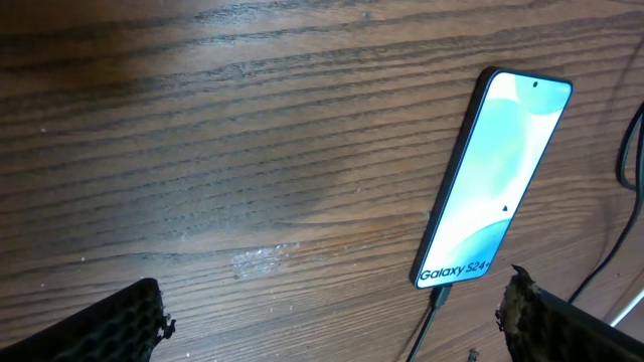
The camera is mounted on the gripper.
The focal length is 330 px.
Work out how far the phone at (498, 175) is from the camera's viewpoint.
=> 214 mm.
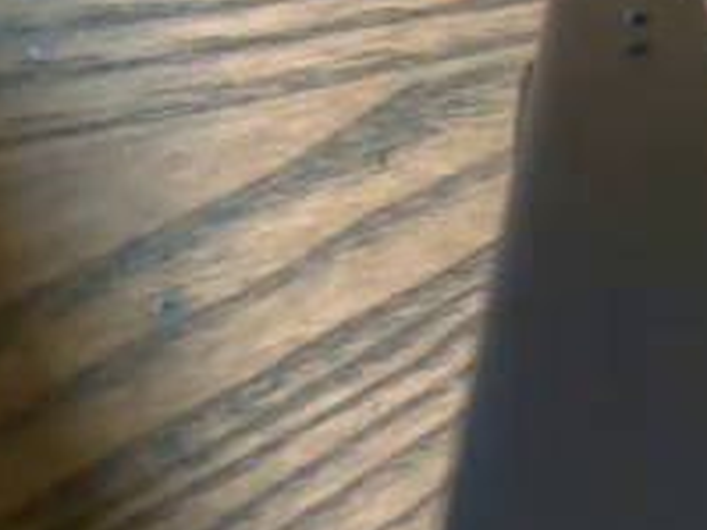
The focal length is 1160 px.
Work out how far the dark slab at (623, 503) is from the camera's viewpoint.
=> 47 mm.
